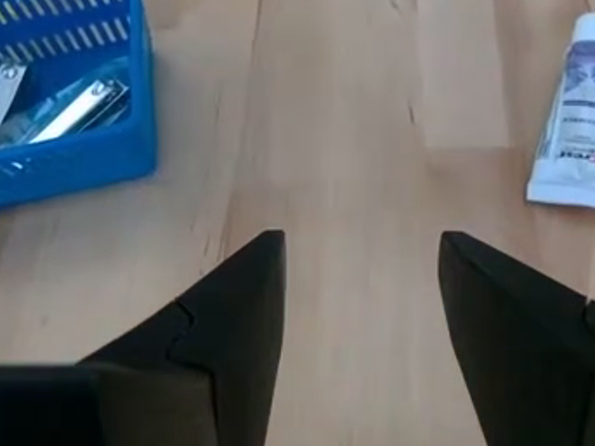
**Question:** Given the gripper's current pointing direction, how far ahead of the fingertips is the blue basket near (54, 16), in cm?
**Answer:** 21.4 centimeters

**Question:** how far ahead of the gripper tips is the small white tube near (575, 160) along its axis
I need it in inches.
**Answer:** 5.3 inches

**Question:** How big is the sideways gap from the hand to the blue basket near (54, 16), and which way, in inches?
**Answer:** 6.0 inches to the left

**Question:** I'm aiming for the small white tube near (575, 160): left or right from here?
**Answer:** Right

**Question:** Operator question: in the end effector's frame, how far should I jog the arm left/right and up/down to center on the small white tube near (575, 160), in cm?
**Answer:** 10.3 centimeters to the right, 2.7 centimeters down

